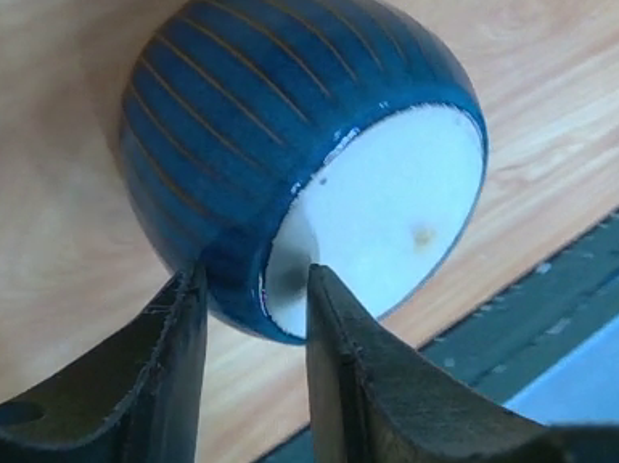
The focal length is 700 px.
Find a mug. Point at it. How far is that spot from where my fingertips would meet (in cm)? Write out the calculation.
Where the fingertips would meet: at (255, 274), depth ≈ 14.9 cm
Mug: at (299, 155), depth ≈ 12.9 cm
Forward = object depth - fingertip depth = 12.9 - 14.9 = -2.0 cm
Right of the fingertips ≈ 0.8 cm
Down from the fingertips ≈ -2.4 cm
Straight-line distance = √(forward² + right² + down²) = √((-2.0)² + 0.8² + (-2.4)²) = 3.2 cm
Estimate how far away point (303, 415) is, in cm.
31.6
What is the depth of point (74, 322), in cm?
20.8
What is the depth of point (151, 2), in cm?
16.6
